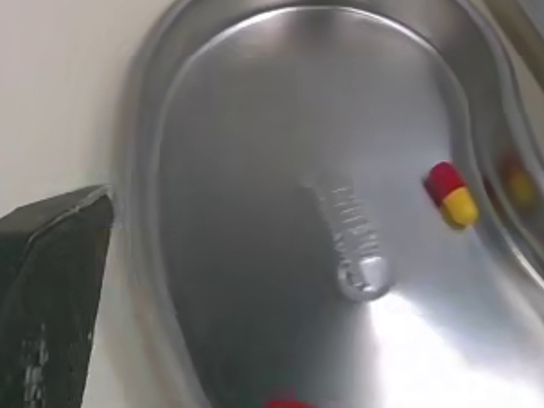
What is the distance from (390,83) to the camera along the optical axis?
0.720 ft

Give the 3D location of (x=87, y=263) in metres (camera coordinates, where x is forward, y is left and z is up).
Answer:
(0.091, 0.023, -0.007)

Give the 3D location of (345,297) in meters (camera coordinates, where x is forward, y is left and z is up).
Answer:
(0.187, -0.020, -0.024)

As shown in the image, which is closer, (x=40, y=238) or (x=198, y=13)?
(x=40, y=238)

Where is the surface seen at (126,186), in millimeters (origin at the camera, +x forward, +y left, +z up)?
(175, 35, 5)

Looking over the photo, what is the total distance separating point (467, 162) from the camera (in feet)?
0.681

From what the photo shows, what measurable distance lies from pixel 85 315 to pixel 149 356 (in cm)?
8.8

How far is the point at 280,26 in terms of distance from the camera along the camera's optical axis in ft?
0.732

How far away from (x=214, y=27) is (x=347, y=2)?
4.7 centimetres

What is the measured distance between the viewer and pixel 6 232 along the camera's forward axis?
0.254ft

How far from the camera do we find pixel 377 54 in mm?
224

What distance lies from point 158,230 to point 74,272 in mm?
95

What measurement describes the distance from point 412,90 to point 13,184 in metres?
0.121

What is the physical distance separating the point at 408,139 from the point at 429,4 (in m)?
0.048

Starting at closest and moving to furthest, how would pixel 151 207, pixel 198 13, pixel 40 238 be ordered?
1. pixel 40 238
2. pixel 151 207
3. pixel 198 13

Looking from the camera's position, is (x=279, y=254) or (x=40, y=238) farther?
(x=279, y=254)

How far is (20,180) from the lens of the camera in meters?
0.197

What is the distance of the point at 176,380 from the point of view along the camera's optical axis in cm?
15.2

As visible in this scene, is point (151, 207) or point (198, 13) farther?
point (198, 13)

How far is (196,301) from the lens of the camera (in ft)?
0.585

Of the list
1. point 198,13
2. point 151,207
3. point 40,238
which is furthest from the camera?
point 198,13

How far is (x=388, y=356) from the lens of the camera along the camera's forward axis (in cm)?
18.0

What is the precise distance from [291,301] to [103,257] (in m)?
0.092
